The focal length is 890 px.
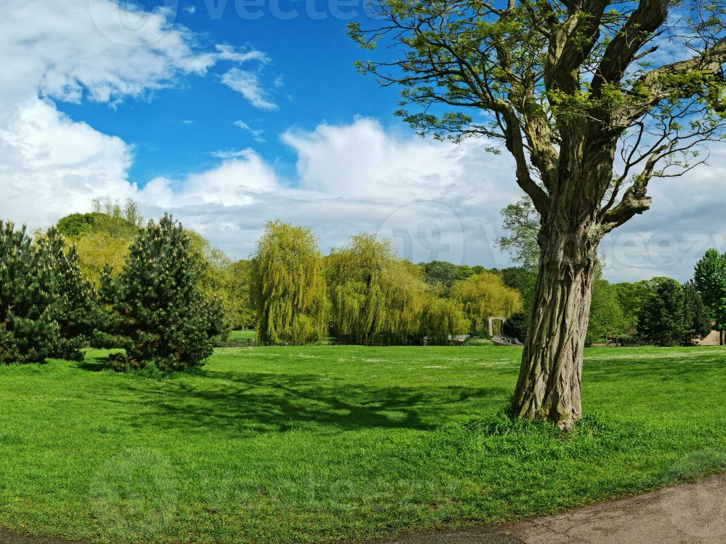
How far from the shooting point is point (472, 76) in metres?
11.6

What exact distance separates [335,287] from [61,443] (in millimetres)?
32937

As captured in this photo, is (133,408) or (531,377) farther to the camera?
(133,408)

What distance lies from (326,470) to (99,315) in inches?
588

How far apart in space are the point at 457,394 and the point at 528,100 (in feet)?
28.0

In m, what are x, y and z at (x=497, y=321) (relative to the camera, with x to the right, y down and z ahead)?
(8.37, 3.21, 58.66)

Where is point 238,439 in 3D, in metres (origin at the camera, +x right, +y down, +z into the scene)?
(-1.65, 2.17, 11.39)

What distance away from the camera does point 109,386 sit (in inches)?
772

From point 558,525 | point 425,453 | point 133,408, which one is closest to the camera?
point 558,525

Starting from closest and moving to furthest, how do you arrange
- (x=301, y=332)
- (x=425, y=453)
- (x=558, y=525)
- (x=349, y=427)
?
(x=558, y=525) < (x=425, y=453) < (x=349, y=427) < (x=301, y=332)

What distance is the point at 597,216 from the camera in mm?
11238

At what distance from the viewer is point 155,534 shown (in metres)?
6.62

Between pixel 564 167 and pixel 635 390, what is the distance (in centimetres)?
926

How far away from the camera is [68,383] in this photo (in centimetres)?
1966

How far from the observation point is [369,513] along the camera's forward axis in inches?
288

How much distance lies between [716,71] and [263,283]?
3178 cm

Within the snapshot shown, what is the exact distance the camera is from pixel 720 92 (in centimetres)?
1080

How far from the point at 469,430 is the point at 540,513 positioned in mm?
3404

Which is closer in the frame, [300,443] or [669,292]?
[300,443]

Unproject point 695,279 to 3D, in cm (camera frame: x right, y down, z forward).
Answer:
(2171, 51, 6199)

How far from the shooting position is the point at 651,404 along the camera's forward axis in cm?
1587

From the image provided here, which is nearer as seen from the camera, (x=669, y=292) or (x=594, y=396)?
(x=594, y=396)

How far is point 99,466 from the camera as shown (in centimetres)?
922
